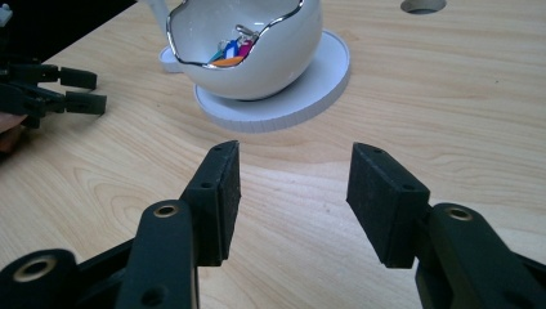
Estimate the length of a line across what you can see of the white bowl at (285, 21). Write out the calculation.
Physical size ≈ 12.1 cm
Edges: (173, 50), (314, 50)
Apparent size = 314 - 173 = 141 px
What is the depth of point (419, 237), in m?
0.073
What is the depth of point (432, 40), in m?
0.289
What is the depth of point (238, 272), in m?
0.184
